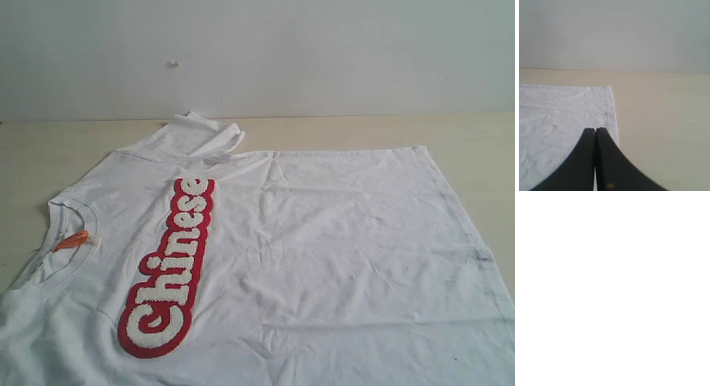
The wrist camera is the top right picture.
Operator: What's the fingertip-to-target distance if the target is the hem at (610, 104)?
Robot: 38.9 centimeters
